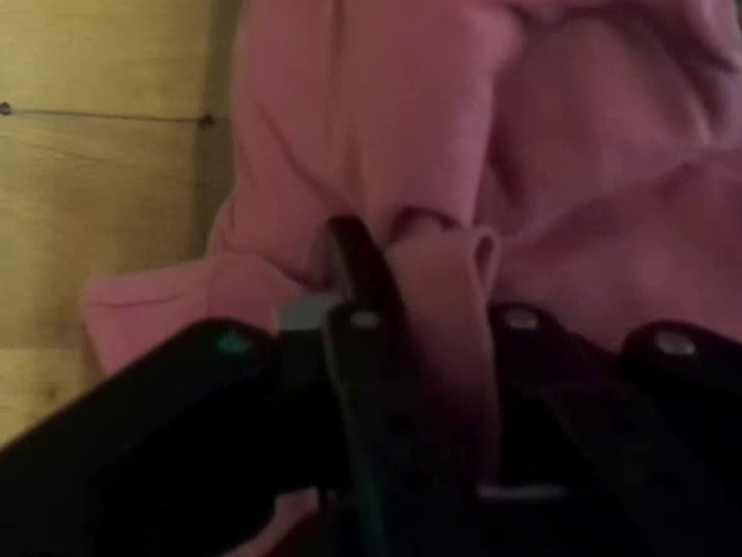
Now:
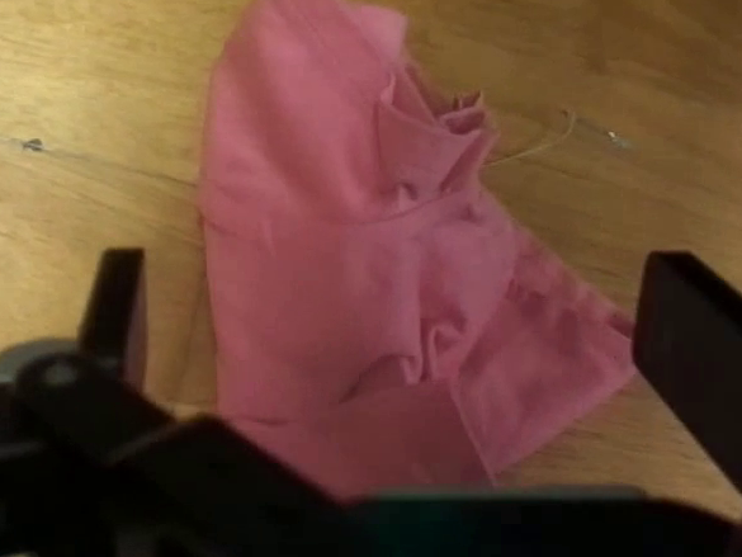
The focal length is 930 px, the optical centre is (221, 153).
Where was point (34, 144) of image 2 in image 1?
[3, 108]
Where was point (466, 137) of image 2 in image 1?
moved
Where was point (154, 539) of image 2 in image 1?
on the gripper
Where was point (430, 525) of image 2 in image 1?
on the gripper
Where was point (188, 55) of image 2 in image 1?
out of view
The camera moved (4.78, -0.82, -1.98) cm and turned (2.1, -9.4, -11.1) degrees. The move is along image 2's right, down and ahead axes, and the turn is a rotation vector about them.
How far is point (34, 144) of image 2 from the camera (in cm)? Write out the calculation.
Same point in image 1: (3, 108)
Lens distortion: small
Corrected for the turn = (3, 108) rotated by (-2.1, 9.4, 11.1) degrees = (168, 117)
Shift in x = 168 - 34 = 134 px
Pixels from centre = 168 - 221 = -53 px
Depth = (focal length · move right - pixels from centre · move ahead) / shift = (930 · 4.78 - (-53) · (-1.98)) / 134 = (4445.4 - 104.94) / 134 = 4340.46 / 134 = 32.4 cm
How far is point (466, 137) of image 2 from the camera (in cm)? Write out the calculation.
Same point in image 1: it moved, so can't triangulate
Depth ≈ 26.4 cm
